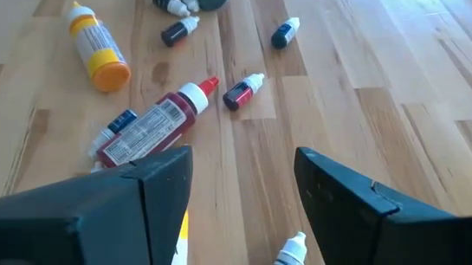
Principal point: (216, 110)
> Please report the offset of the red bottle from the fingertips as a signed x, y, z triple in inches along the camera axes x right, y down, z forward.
(-2.4, -0.1, 4.3)
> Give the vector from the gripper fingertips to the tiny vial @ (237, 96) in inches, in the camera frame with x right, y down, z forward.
(0.2, -1.2, 5.9)
